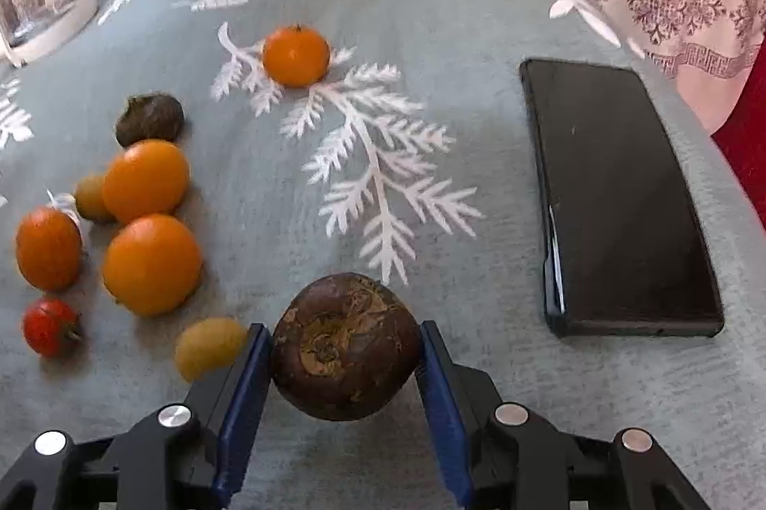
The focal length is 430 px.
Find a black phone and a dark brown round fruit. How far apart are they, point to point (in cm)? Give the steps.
Black phone: at (617, 196), depth: about 15.5 cm
Dark brown round fruit: at (344, 347), depth: about 10.6 cm
Difference across the image: about 12.3 cm
Depth difference = 15.5 - 10.6 = 4.9 cm
Straight-line distance = sqrt(difference across the image^2 + depth difference^2) = sqrt(12.3^2 + 4.9^2) = 13.2 cm
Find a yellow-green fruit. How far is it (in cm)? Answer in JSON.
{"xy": [209, 347], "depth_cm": 13.1}
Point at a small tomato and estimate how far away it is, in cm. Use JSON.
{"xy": [50, 327], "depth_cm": 14.7}
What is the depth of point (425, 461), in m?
0.114
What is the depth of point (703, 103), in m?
0.638
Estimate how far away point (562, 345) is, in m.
0.129
